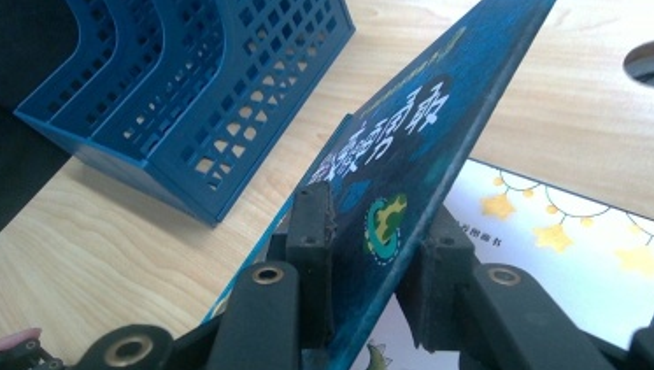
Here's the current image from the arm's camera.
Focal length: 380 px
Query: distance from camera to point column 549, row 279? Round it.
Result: 8 inches.
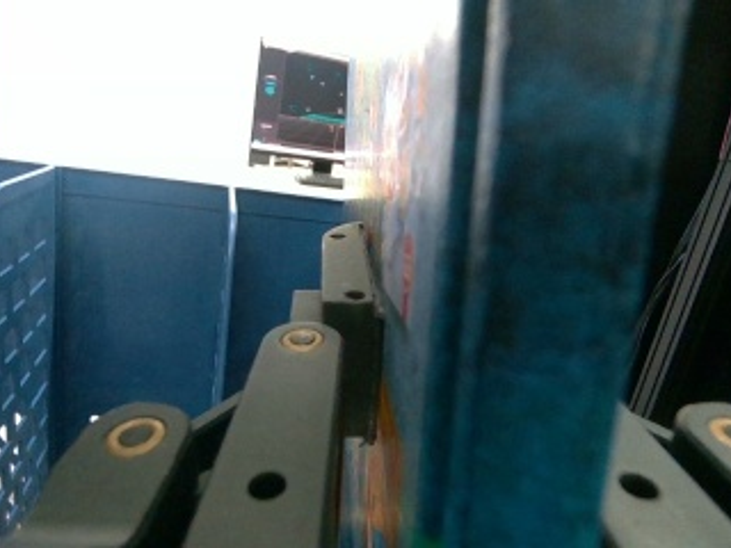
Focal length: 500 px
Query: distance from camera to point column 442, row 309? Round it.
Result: 2 inches.
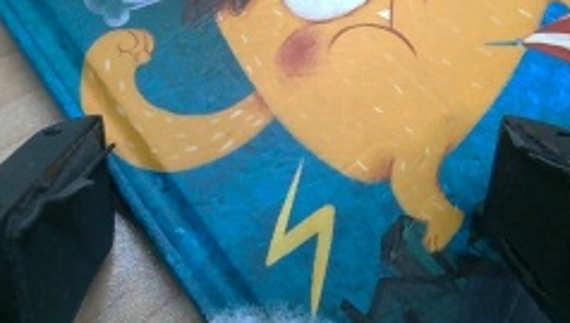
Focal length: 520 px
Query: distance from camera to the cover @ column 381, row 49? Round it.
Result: 4 inches.
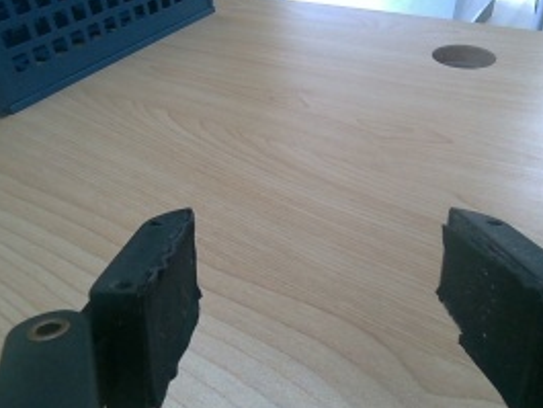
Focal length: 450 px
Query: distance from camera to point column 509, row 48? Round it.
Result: 15 inches.
